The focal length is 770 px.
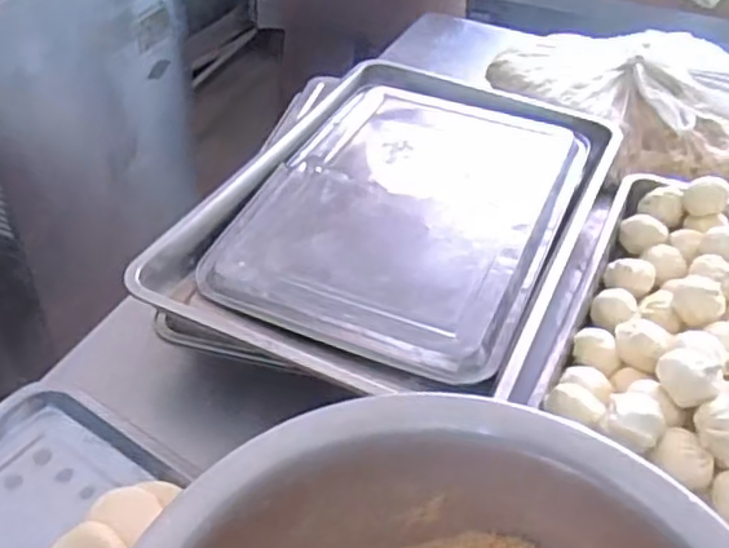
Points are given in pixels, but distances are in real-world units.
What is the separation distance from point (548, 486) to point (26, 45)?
1.034 meters

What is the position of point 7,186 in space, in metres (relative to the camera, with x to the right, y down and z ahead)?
(-0.578, -0.141, 1.238)

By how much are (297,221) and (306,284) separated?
0.108 m

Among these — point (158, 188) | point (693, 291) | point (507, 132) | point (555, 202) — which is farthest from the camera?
point (158, 188)

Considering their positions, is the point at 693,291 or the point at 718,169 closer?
the point at 693,291

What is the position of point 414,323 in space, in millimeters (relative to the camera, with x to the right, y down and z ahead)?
(49, 49, 759)

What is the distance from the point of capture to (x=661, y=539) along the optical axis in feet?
1.740

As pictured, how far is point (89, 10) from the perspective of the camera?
1.276m

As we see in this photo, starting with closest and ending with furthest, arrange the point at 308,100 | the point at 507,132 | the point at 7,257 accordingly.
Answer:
the point at 507,132, the point at 308,100, the point at 7,257

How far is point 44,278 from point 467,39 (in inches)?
34.90

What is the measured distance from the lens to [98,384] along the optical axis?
2.574 ft

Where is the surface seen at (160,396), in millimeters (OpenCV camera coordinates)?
(-210, 126, 790)

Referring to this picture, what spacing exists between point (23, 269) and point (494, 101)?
0.845 metres

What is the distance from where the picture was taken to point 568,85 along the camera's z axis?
113.6 cm

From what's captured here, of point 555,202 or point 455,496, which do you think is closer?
point 455,496

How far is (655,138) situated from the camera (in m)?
1.125

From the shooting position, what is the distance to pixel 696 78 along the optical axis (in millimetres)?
1159

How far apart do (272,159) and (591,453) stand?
57.9 centimetres

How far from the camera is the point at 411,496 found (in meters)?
0.604

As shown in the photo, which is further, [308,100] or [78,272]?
[78,272]

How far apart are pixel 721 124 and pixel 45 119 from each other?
1.065 meters

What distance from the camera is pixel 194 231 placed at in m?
0.853

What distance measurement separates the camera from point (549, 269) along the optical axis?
32.25 inches
